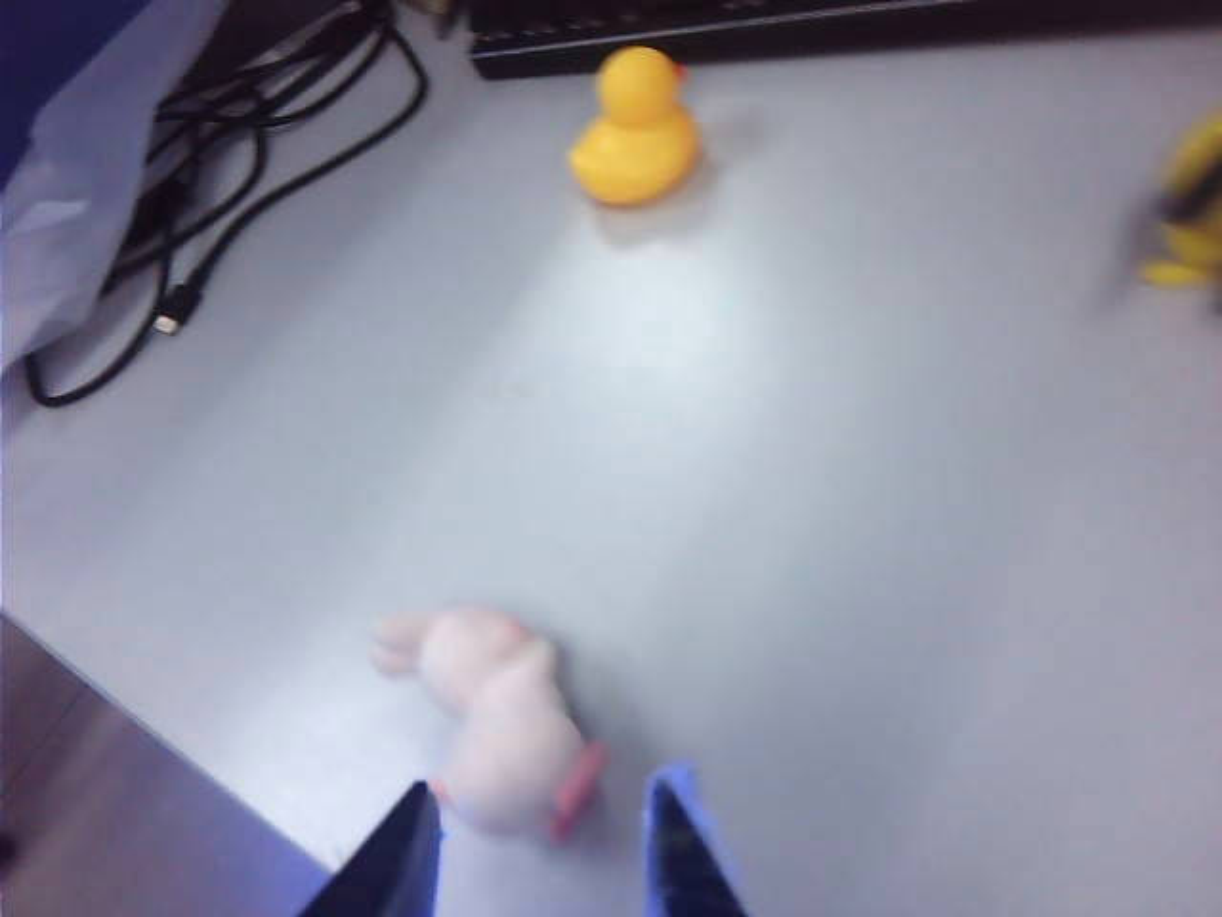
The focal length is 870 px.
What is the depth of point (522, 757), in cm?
19.8
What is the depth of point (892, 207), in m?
0.286
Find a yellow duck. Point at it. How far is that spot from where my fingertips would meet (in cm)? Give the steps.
Where the fingertips would meet: pixel (540, 794), depth ~ 9.6 cm
Yellow duck: pixel (638, 148), depth ~ 31.1 cm
Ahead = object depth - fingertip depth = 31.1 - 9.6 = 21.5 cm
Right of the fingertips ~ 1.5 cm
Down from the fingertips ~ -14.7 cm
Total distance = sqrt(ahead**2 + right**2 + down**2) = sqrt(21.5**2 + 1.5**2 + (-14.7)**2) = 26.1 cm
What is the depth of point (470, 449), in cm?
29.2
